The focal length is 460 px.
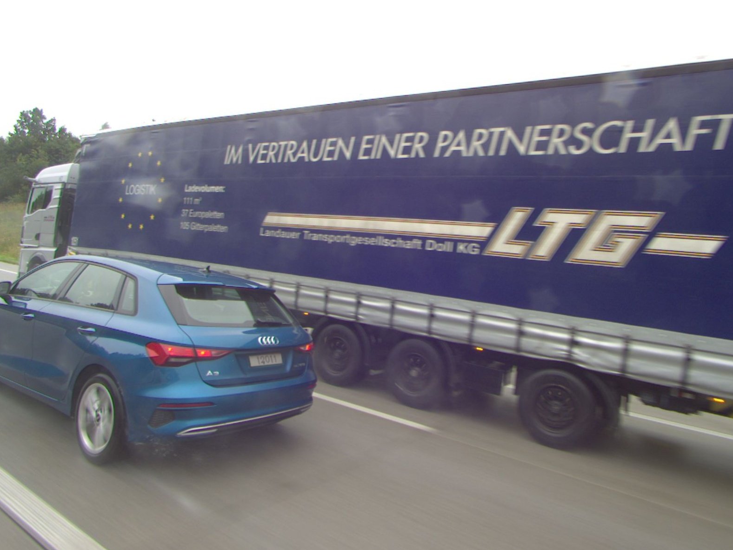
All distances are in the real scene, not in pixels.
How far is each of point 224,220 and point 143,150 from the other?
3166 millimetres

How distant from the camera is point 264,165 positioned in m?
7.79

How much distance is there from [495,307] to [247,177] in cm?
492

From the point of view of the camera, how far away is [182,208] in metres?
8.94

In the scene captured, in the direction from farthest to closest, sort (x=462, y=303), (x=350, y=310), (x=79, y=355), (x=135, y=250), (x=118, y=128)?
(x=118, y=128) > (x=135, y=250) > (x=462, y=303) > (x=79, y=355) > (x=350, y=310)

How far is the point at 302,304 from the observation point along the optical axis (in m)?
2.82

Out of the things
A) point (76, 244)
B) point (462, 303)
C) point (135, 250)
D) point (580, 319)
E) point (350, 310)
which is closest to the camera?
point (350, 310)

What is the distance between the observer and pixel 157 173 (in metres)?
9.55

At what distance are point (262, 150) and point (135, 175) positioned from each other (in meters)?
3.80

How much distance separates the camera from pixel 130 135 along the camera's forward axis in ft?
33.9

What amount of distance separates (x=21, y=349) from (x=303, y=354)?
9.65 ft

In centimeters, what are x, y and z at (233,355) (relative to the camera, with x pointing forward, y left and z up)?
(269, 76, -45)

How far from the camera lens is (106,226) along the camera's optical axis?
1045 cm

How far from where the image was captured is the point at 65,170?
11843 millimetres

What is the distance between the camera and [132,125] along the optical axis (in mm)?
10204

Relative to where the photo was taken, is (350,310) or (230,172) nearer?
(350,310)

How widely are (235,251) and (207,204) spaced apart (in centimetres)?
114

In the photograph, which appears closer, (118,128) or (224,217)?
(224,217)

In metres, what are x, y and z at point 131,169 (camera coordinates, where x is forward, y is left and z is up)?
(10.13, 4.96, 2.14)

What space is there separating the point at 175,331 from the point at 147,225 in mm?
6824

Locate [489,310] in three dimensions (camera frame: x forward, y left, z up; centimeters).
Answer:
(530, -145, -40)

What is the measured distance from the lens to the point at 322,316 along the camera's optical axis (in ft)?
9.36
